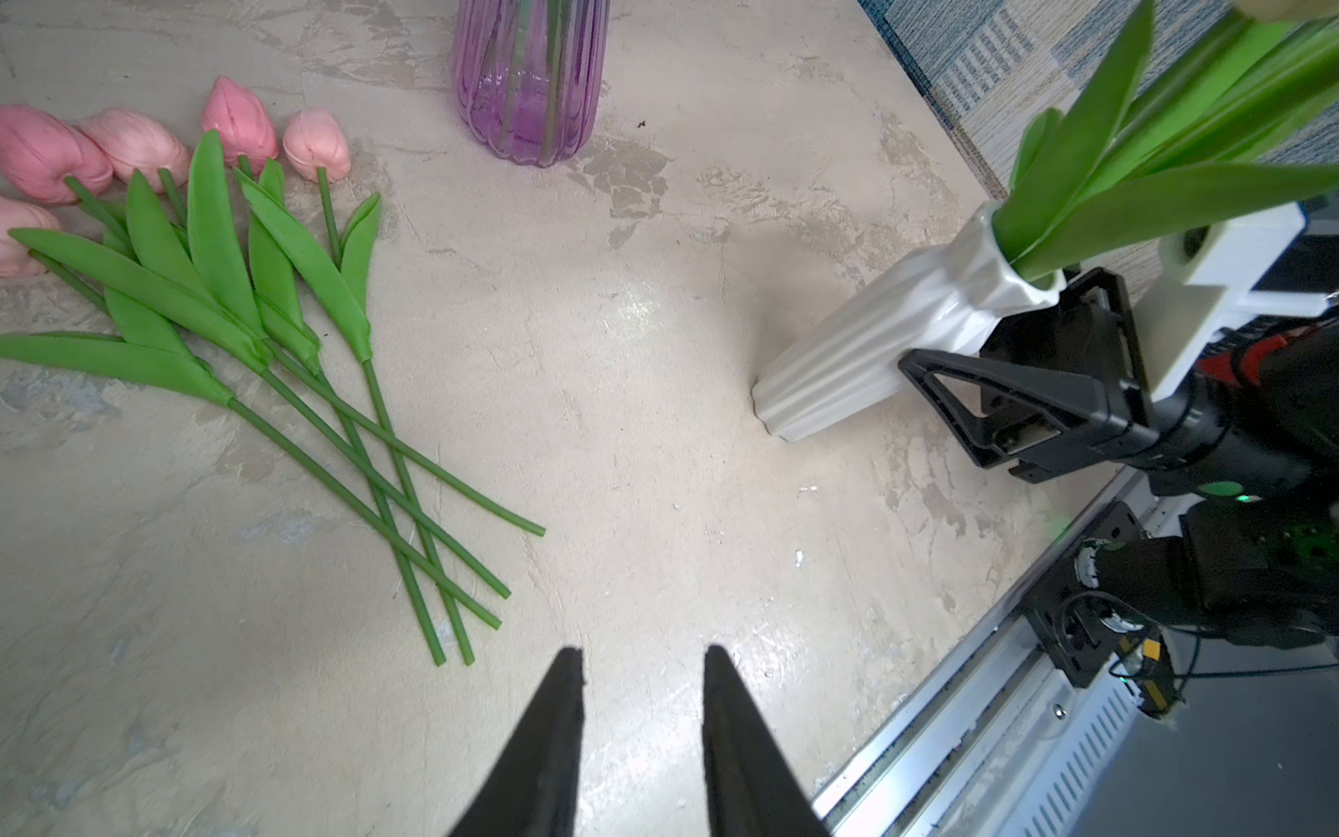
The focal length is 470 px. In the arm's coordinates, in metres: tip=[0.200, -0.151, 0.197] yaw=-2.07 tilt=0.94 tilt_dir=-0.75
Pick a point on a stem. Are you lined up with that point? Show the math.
Stem: at (239, 408)
Spot straight below the gripper: (536, 648)
Gap right in the image: about -0.161 m
Gap up in the image: about 0.105 m
Image right, in the arm's axes = (cos(yaw), sin(yaw)) = (cos(-2.07), sin(-2.07)) = (-0.479, -0.878)
Image up, in the arm's axes = (-sin(yaw), cos(yaw)) = (0.878, -0.479)
Move = gap right * image right + gap up * image up = -0.161 * (-0.479, -0.878) + 0.105 * (0.878, -0.479) = (0.169, 0.091) m
Goal = tip + move = (0.200, -0.151) + (0.169, 0.091) = (0.369, -0.060) m
Distance to move = sqrt(0.169^2 + 0.091^2) = 0.192 m
Lined up (within 0.02 m)? 0.192 >= 0.02, so no
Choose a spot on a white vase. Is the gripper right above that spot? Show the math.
White vase: at (941, 298)
Spot straight below the gripper: (536, 648)
Gap right in the image: about 0.156 m
Gap up in the image: about 0.142 m
Image right, in the arm's axes = (cos(yaw), sin(yaw)) = (cos(-2.07), sin(-2.07)) = (-0.479, -0.878)
Image up, in the arm's axes = (-sin(yaw), cos(yaw)) = (0.878, -0.479)
Move = gap right * image right + gap up * image up = 0.156 * (-0.479, -0.878) + 0.142 * (0.878, -0.479) = (0.050, -0.205) m
Goal = tip + move = (0.200, -0.151) + (0.050, -0.205) = (0.250, -0.356) m
Distance to move = sqrt(0.050^2 + (-0.205)^2) = 0.211 m
Lined up (within 0.02 m)? 0.211 >= 0.02, so no
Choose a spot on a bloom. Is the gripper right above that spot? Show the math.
Bloom: at (234, 111)
Spot straight below the gripper: (536, 648)
Gap right in the image: about -0.199 m
Gap up in the image: about 0.258 m
Image right, in the arm's axes = (cos(yaw), sin(yaw)) = (cos(-2.07), sin(-2.07)) = (-0.479, -0.878)
Image up, in the arm's axes = (-sin(yaw), cos(yaw)) = (0.878, -0.479)
Move = gap right * image right + gap up * image up = -0.199 * (-0.479, -0.878) + 0.258 * (0.878, -0.479) = (0.322, 0.051) m
Goal = tip + move = (0.200, -0.151) + (0.322, 0.051) = (0.522, -0.100) m
Distance to move = sqrt(0.322^2 + 0.051^2) = 0.326 m
Lined up (within 0.02 m)? 0.326 >= 0.02, so no
